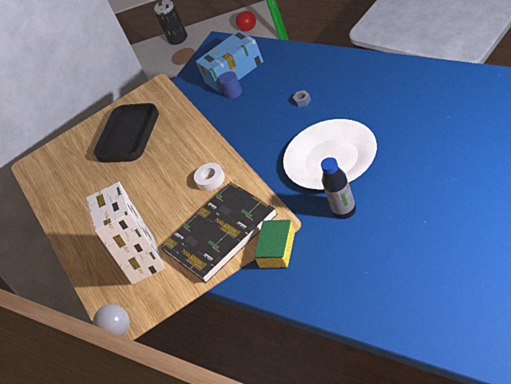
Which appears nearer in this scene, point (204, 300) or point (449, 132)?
point (449, 132)

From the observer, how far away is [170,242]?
1.617 m

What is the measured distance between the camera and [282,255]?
1.488 meters

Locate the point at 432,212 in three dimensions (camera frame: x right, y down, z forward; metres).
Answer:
(0.322, 0.037, 1.501)

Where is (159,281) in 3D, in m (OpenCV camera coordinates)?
(-0.185, 0.171, 1.583)

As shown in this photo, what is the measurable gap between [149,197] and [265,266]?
353mm

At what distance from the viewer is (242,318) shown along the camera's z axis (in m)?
2.509

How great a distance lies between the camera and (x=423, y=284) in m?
1.405

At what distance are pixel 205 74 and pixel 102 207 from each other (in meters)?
0.523

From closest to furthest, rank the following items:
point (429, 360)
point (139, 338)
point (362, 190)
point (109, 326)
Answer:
point (429, 360) → point (109, 326) → point (362, 190) → point (139, 338)

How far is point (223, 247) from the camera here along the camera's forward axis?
5.138 feet

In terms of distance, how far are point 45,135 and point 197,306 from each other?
767mm

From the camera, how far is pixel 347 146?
65.70 inches

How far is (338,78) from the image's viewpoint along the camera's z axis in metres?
1.823

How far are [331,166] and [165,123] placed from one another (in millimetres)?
558

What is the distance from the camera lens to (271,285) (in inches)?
59.07

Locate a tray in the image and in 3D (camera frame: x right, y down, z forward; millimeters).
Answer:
(126, 133), at (-298, -136, 1907)
